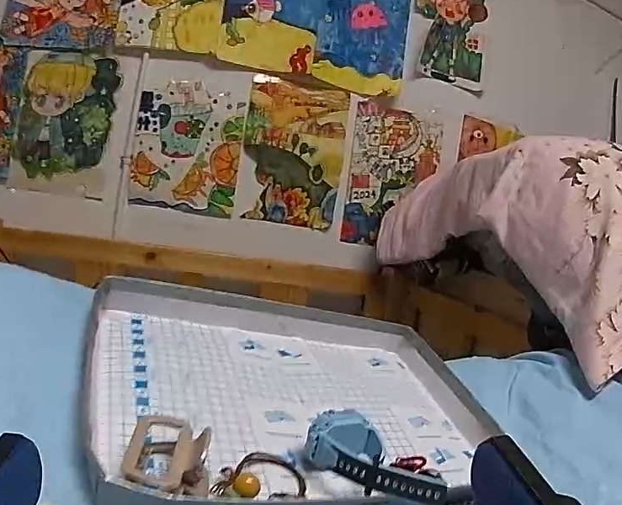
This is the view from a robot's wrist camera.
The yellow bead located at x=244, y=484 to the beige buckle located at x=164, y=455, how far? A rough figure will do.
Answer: Around 5 centimetres, point to point.
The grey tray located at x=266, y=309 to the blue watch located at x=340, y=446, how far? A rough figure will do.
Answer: Around 22 centimetres, point to point.
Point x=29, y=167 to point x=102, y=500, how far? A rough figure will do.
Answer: Around 110 centimetres, point to point.
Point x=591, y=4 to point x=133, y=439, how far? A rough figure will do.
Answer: Around 192 centimetres, point to point.
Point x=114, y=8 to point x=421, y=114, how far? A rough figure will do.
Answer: Around 85 centimetres, point to point.
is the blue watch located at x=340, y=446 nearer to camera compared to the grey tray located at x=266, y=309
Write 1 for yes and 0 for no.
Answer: 1
